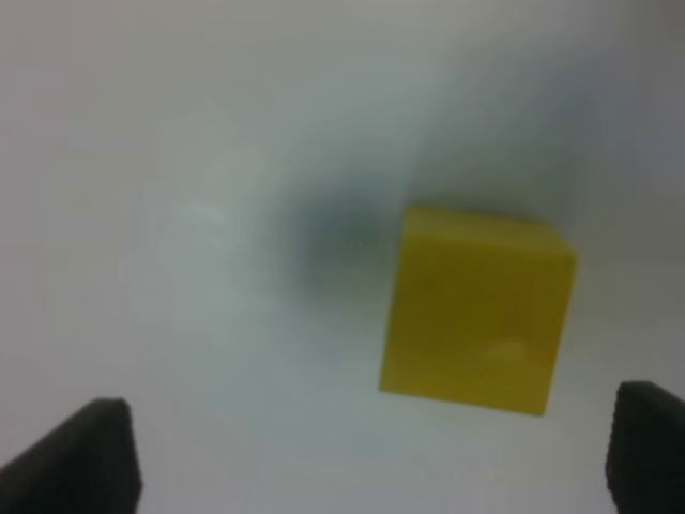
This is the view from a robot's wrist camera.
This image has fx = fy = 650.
Operator: Does the yellow cube stretch wider than 0.8 in? (yes/no)
Robot: yes
Operator: how far away is the yellow cube from the camera in this shot
Measure in inches. No need to be exact.
Robot: ~6 in
